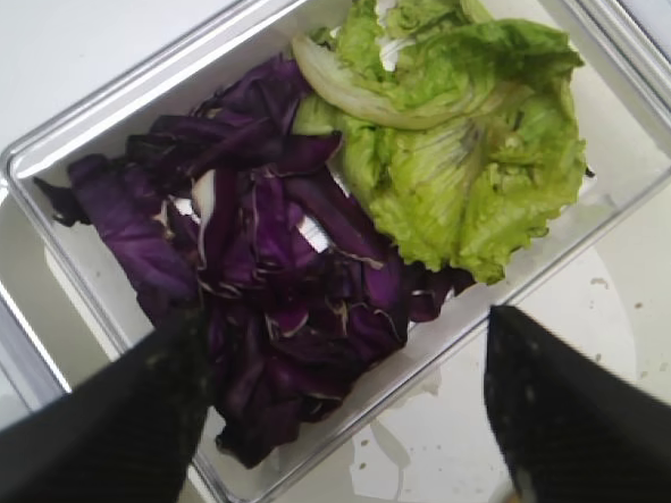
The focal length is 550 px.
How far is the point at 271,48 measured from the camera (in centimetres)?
21.1

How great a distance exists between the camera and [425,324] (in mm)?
220

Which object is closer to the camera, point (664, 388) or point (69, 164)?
point (69, 164)

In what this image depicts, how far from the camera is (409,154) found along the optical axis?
21.5cm

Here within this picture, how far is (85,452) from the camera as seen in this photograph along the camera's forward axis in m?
0.069

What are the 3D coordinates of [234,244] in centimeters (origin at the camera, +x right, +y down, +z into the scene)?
(-3.5, -0.2, 19.5)

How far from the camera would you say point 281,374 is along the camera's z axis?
0.638 feet

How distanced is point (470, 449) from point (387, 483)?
34mm

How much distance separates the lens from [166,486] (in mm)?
95

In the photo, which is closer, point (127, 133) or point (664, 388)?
point (127, 133)

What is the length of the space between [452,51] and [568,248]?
3.62 inches

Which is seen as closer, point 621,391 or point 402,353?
point 621,391

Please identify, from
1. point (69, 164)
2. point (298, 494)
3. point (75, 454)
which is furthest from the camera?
point (298, 494)

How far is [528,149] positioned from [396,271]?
68 mm

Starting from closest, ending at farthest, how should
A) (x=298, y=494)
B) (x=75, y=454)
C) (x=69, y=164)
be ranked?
(x=75, y=454), (x=69, y=164), (x=298, y=494)

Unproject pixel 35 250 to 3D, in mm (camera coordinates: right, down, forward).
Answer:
(-113, -1, 213)

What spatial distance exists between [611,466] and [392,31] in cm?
19.8

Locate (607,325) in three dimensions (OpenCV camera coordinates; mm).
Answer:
(109, 29, 224)

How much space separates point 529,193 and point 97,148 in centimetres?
15.5

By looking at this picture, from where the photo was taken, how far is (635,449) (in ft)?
0.217

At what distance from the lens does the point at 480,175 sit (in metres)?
0.212

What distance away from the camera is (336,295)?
0.202 meters

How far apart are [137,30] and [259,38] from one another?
2.41 inches
